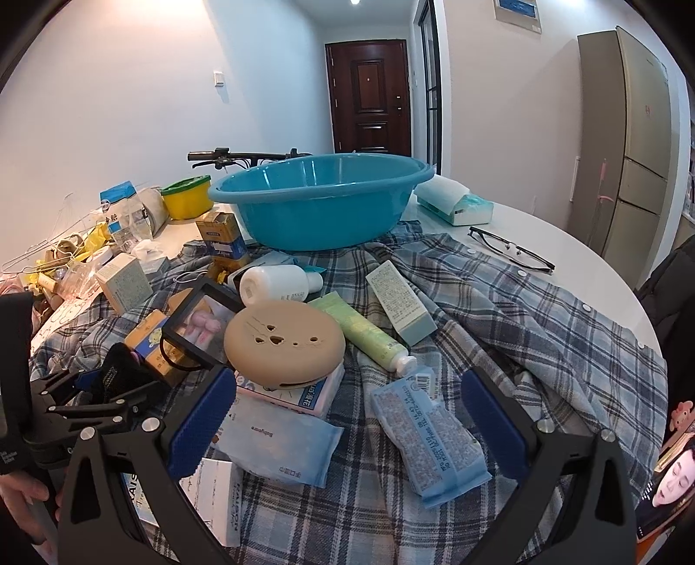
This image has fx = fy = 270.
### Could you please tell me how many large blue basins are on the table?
There is one large blue basin on the table.

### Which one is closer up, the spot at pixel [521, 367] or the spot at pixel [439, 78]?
spot at pixel [521, 367]

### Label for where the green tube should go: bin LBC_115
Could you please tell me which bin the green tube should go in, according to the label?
The green tube should go in bin LBC_115.

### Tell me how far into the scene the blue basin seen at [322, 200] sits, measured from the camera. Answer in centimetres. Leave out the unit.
27.0

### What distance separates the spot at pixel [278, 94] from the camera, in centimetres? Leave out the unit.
173.5

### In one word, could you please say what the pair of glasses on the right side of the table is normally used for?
Seeing

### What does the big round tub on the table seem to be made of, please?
Blue plastic

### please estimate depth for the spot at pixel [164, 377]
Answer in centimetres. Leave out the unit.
17.5

